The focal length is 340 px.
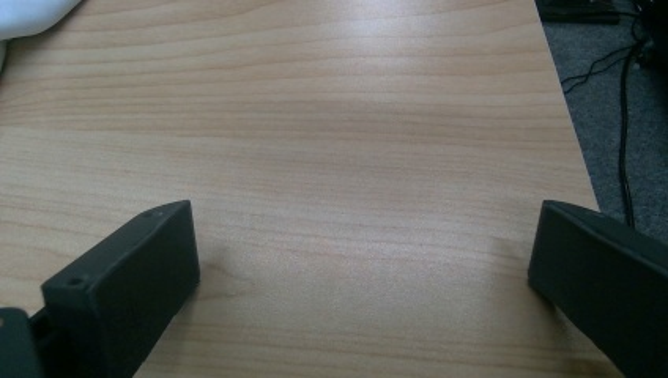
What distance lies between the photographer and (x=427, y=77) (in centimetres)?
13.2

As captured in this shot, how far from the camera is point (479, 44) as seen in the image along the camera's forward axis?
0.14 metres

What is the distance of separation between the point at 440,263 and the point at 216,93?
9.9cm

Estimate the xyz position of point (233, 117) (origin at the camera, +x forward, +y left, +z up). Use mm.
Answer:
(124, 36, 26)

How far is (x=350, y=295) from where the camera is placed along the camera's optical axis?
0.314ft

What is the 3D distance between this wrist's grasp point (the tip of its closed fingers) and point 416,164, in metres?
0.02

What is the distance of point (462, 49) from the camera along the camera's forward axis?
14.0cm

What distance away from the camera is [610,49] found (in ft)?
3.44

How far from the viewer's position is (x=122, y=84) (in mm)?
131

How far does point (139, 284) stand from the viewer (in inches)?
2.46

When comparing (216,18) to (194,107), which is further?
(216,18)

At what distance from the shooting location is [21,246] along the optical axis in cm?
10.2

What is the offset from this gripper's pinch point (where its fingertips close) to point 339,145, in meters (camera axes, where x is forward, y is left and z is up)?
(0.006, 0.007, 0.021)

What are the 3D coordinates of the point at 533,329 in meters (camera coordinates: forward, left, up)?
(0.091, -0.054, -0.038)

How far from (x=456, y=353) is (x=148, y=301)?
7.5 cm

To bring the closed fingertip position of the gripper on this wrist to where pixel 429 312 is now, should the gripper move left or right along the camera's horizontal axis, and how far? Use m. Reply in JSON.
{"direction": "right", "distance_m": 0.017}

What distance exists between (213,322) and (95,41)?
5.03 inches

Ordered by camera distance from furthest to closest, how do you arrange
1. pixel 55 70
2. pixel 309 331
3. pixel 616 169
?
1. pixel 616 169
2. pixel 55 70
3. pixel 309 331

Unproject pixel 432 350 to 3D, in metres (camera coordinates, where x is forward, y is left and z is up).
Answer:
(0.089, -0.026, -0.042)

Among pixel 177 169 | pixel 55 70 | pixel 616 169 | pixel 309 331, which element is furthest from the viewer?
pixel 616 169

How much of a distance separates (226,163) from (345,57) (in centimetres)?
6.4

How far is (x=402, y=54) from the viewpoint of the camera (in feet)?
0.45

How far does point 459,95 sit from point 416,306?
8.0 centimetres

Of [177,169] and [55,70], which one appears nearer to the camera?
[177,169]

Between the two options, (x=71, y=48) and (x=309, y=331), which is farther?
(x=71, y=48)

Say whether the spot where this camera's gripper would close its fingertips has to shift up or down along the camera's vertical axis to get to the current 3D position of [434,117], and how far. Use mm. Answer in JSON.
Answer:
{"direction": "up", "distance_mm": 32}

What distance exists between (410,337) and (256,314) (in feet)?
0.14
